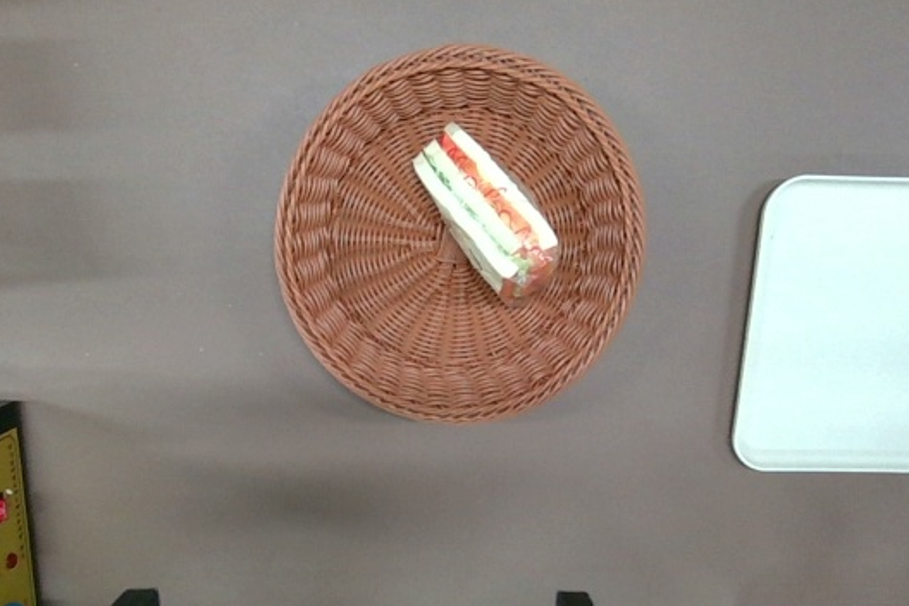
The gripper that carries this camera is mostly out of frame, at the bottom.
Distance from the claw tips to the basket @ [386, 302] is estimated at 17.3 inches.
